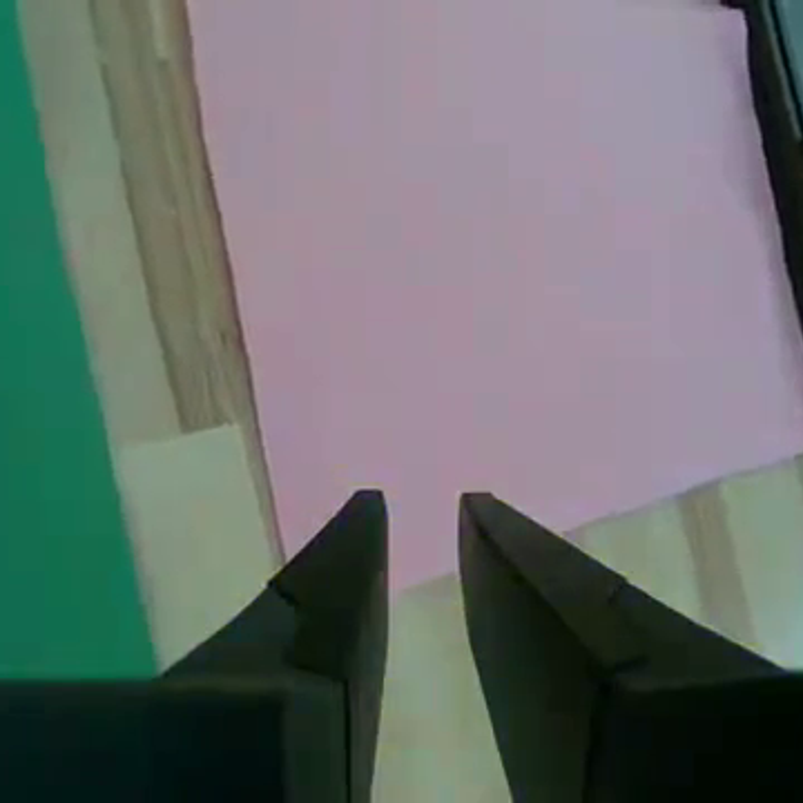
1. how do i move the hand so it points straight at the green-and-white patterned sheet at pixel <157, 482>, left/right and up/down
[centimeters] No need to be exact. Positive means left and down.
Can't see any green-and-white patterned sheet.
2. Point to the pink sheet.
<489, 268>
